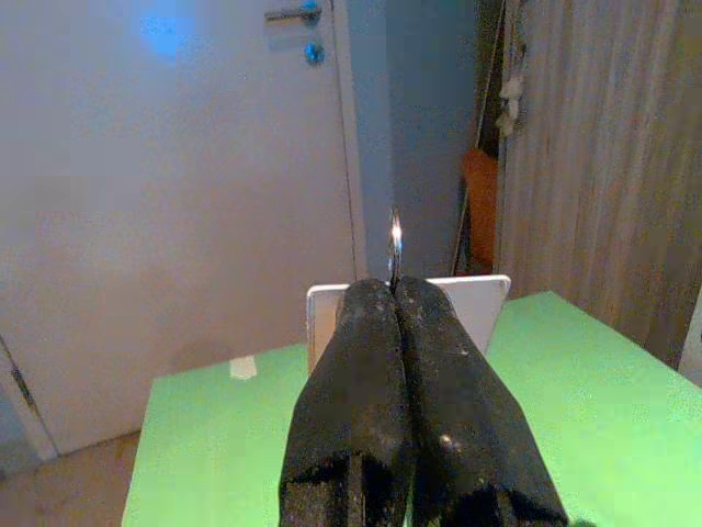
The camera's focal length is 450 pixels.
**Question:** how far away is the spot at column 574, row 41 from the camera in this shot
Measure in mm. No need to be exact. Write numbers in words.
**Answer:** Seven hundred sixty-nine millimetres

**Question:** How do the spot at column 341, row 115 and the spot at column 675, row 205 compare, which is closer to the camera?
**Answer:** The spot at column 675, row 205

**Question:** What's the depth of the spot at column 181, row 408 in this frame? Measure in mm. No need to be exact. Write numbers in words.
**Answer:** Five hundred seven millimetres

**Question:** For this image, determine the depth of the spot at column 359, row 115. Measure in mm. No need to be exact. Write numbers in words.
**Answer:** One thousand one hundred two millimetres

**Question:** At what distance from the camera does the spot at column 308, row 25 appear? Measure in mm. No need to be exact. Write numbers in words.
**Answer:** Nine hundred seventy-two millimetres

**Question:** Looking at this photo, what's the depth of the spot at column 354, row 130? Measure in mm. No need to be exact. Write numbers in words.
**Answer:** One thousand one hundred eight millimetres

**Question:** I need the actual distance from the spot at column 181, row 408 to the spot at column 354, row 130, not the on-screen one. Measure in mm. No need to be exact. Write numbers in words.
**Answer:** Eight hundred eight millimetres

